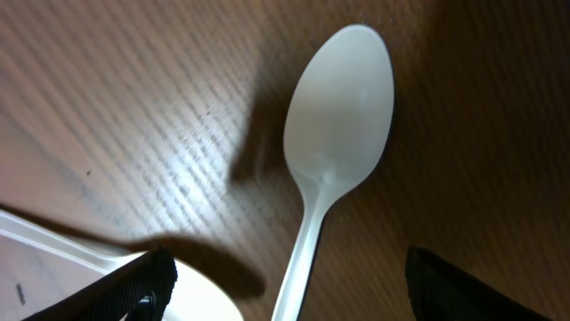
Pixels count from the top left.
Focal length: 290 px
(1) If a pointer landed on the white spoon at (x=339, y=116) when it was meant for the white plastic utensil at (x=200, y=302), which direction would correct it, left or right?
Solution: Left.
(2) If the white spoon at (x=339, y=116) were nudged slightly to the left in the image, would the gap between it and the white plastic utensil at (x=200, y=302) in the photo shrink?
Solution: Yes.
